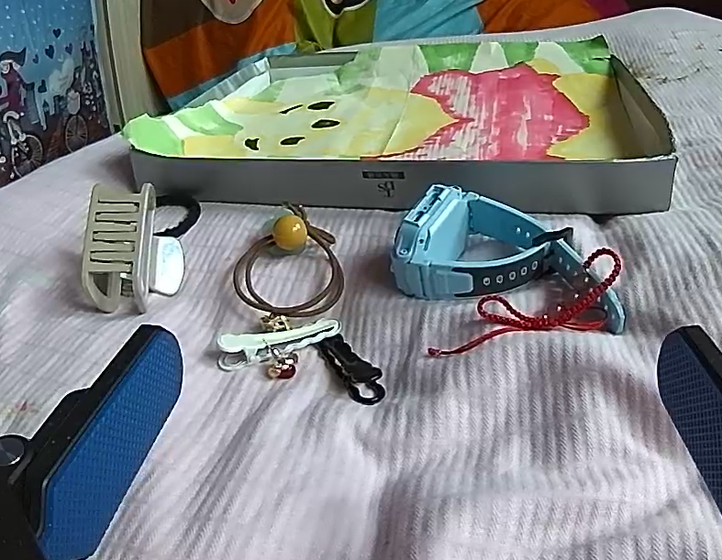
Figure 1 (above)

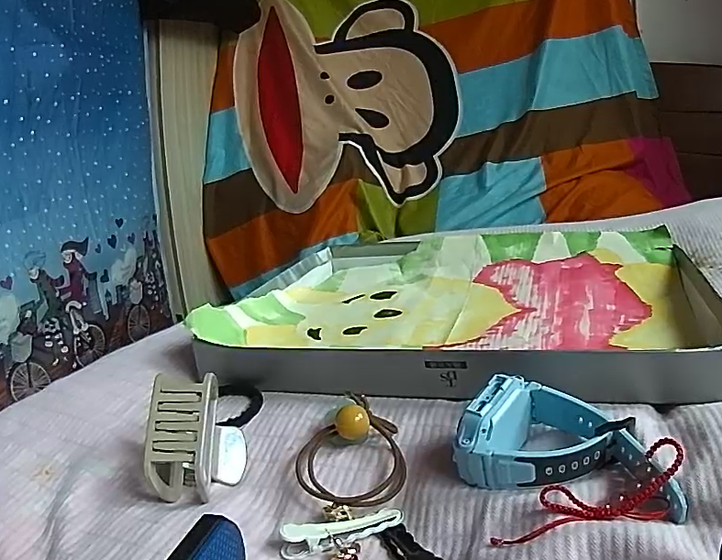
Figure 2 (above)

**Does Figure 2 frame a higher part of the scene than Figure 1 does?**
Yes

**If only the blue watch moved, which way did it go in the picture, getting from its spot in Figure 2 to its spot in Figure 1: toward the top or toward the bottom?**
Toward the top

